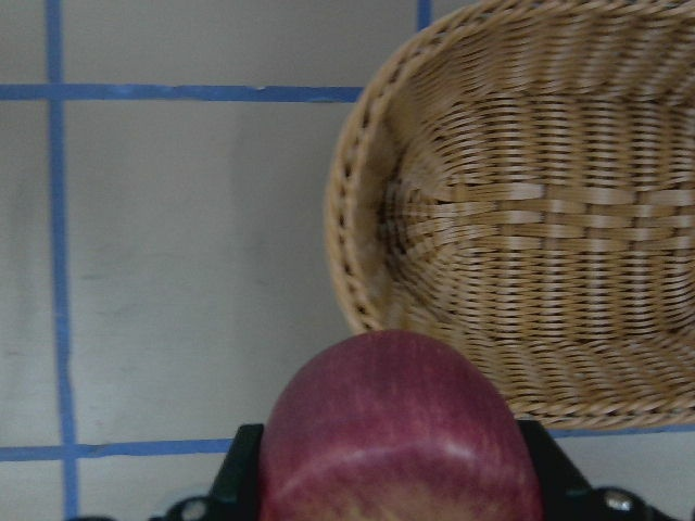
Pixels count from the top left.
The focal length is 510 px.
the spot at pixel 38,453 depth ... 34 cm
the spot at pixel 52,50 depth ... 31 cm
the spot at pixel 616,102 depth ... 35 cm
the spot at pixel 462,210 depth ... 34 cm
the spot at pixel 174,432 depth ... 34 cm
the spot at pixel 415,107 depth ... 31 cm
